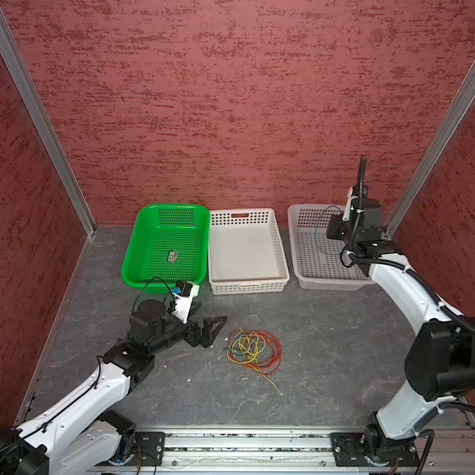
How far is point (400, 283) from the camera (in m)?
0.569
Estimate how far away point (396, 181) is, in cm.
112.8
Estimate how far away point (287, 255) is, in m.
1.059
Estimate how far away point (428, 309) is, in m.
0.505
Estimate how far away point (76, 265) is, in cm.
118.5
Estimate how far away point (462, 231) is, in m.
0.905
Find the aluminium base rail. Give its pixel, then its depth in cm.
(186, 450), 76.3 cm
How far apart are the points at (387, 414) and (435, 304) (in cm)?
27.9
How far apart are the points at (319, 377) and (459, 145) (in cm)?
80.0
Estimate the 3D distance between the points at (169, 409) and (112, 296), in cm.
41.6
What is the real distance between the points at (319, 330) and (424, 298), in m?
0.470
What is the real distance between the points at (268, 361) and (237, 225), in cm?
55.2
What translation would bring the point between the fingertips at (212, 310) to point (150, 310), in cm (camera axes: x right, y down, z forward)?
-11.7, -2.9, -17.0
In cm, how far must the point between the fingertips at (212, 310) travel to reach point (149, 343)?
21.4
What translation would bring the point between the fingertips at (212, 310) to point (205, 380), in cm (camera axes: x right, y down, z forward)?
-2.2, 20.3, 6.8
